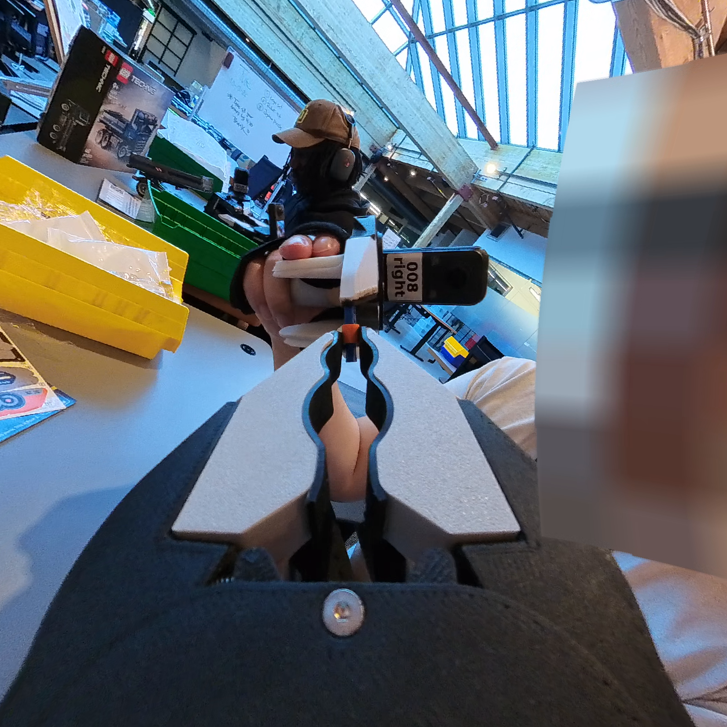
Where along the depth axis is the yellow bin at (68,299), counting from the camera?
Roughly 40.5 centimetres.
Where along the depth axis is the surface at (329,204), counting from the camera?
Roughly 108.2 centimetres.
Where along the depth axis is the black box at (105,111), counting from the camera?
Roughly 80.7 centimetres.
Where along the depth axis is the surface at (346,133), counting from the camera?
Roughly 116.6 centimetres.
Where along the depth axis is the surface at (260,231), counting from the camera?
Roughly 105.1 centimetres.
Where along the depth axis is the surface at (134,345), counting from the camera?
Roughly 46.8 centimetres.
